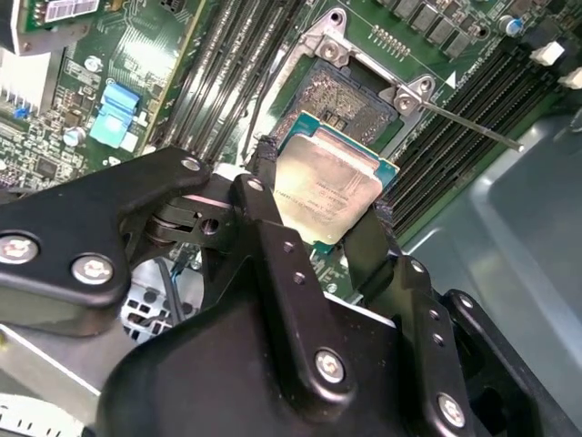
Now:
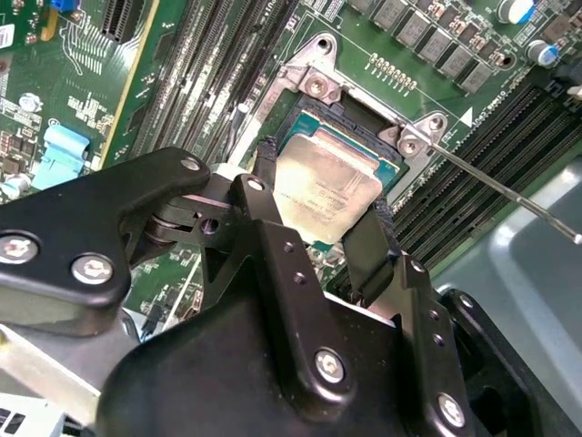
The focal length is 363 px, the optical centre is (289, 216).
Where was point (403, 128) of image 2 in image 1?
[398, 88]
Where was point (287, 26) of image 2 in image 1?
[307, 2]
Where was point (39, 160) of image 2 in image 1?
[95, 115]
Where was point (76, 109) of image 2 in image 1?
[131, 70]
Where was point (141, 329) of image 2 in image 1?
[171, 270]
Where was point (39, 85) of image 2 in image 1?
[102, 49]
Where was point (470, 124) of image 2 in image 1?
[454, 86]
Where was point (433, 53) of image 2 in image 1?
[423, 24]
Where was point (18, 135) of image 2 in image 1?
[80, 92]
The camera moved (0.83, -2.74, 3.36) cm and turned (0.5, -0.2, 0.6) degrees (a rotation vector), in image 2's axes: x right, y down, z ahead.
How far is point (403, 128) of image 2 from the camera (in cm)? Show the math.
In image 1: (398, 88)
Lens distortion: small
Corrected for the turn = (398, 88) rotated by (-0.5, 0.2, -0.6) degrees = (398, 90)
Parallax in y = 90 - 128 = -38 px
Pixels from centre = 90 - 216 = -126 px
Depth = (focal length × move down - pixels from centre × move ahead) / parallax = (363 × (-2.74) - (-126) × 3.36) / (-38) = (-994.62 - (-423.36)) / (-38) = -571.26 / (-38) = 15.0 cm
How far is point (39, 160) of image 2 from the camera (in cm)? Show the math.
In image 1: (95, 115)
Lens distortion: small
Corrected for the turn = (95, 115) rotated by (-0.5, 0.2, -0.6) degrees = (96, 121)
Parallax in x = 96 - 39 = 57 px
Pixels from centre = 96 - 289 = -193 px
Depth = (focal length × move right - pixels from centre × move ahead) / parallax = (363 × 0.83 - (-193) × 3.36) / 57 = (301.29 - (-648.48)) / 57 = 949.77 / 57 = 16.7 cm
